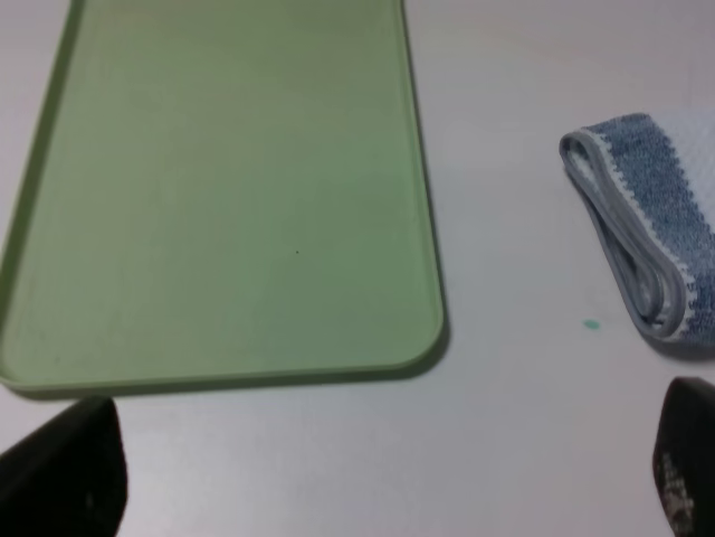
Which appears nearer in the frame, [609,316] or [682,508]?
[682,508]

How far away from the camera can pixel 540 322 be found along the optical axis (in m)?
0.406

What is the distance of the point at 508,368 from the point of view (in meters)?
0.389

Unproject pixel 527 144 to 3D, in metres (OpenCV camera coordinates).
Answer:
(0.122, -0.086, 0.486)

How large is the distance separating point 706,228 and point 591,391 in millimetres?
122

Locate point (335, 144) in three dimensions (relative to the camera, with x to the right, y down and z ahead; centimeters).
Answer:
(-1.5, -8.6, 48.5)

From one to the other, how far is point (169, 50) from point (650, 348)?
1.350ft

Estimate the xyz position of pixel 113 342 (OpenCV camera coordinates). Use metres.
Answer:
(-0.142, 0.045, 0.399)

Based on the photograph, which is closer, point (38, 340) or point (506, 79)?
point (38, 340)

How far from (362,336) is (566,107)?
0.244 m

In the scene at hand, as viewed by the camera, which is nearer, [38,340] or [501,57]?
[38,340]

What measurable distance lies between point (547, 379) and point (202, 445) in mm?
194

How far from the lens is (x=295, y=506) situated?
347 mm

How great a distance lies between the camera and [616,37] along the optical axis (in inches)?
21.71

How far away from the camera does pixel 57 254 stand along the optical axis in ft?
1.422

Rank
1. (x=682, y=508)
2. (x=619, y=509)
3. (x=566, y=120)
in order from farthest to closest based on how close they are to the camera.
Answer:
1. (x=566, y=120)
2. (x=619, y=509)
3. (x=682, y=508)

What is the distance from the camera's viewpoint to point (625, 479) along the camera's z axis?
1.163 ft

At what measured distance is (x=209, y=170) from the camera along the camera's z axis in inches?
18.57

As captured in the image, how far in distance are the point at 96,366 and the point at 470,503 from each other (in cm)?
22.0

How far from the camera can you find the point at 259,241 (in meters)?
0.439

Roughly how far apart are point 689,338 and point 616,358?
0.133ft

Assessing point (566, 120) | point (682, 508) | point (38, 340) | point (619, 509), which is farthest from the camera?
point (566, 120)

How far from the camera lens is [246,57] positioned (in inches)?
21.12
